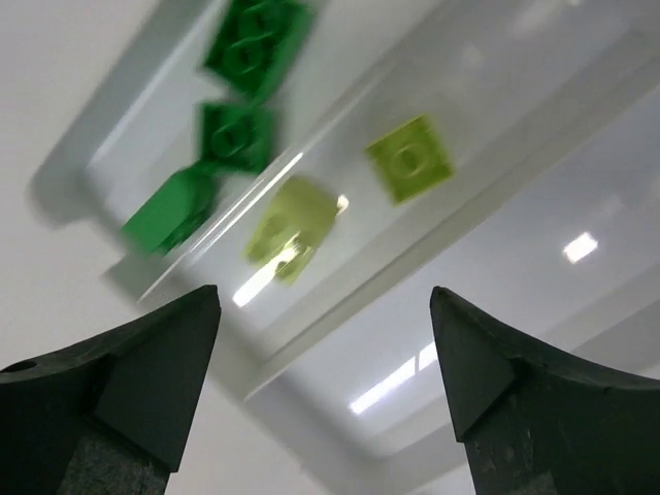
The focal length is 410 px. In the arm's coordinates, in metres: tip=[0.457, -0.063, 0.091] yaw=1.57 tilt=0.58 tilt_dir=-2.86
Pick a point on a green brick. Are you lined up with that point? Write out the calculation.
Green brick: at (410, 159)
Where the gripper would land: (353, 237)
Gap right in the image: about 0.028 m
Gap up in the image: about 0.044 m
Image right, in the arm's axes = (cos(yaw), sin(yaw)) = (cos(1.57), sin(1.57)) = (0.001, 1.000)
Image up, in the arm's axes = (-sin(yaw), cos(yaw)) = (-1.000, 0.001)
Move = gap right * image right + gap up * image up = 0.028 * (0.001, 1.000) + 0.044 * (-1.000, 0.001) = (-0.044, 0.028) m
Goal = tip + move = (0.457, -0.063) + (-0.044, 0.028) = (0.413, -0.035) m
Length of the move = sqrt((-0.044)^2 + 0.028^2) = 0.052 m
Lined up (within 0.02 m)? 0.052 >= 0.02, so no
